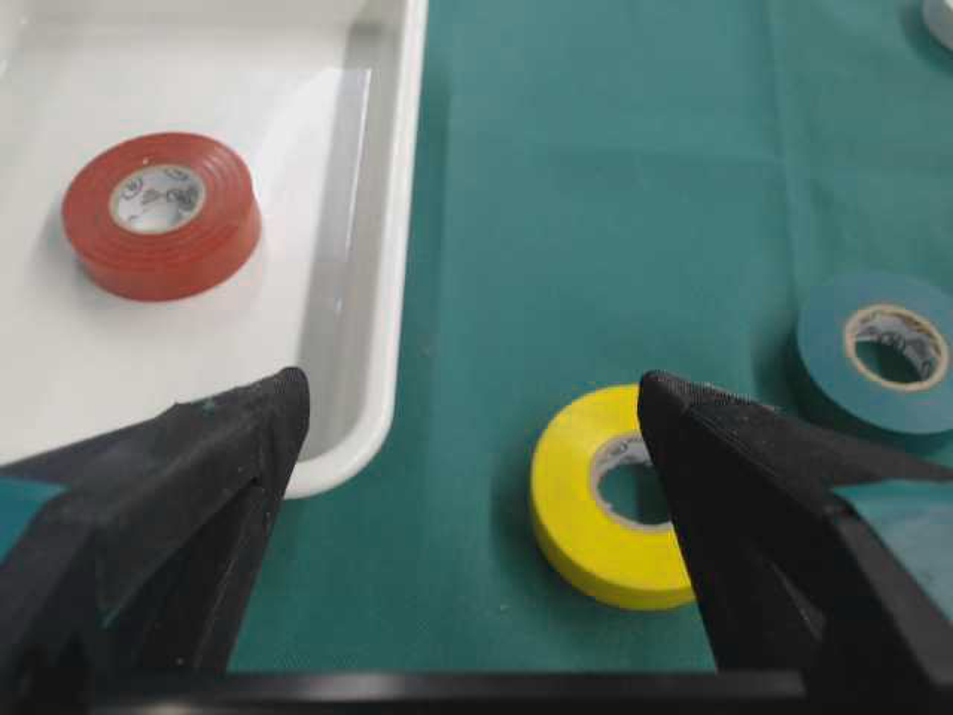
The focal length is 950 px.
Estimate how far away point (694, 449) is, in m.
0.137
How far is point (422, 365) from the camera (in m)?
0.358
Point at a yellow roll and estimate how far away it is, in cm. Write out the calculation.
Pixel: (581, 508)
Endpoints: (571, 404), (626, 609)
Size in pixels = sqrt((626 - 571)^2 + (609 - 404)^2) = 212 px
Real size ≈ 6.9 cm
Depth = focal length * real size / size in pixels = 950 * 6.9 / 212 = 30.9 cm
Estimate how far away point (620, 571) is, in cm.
29.2
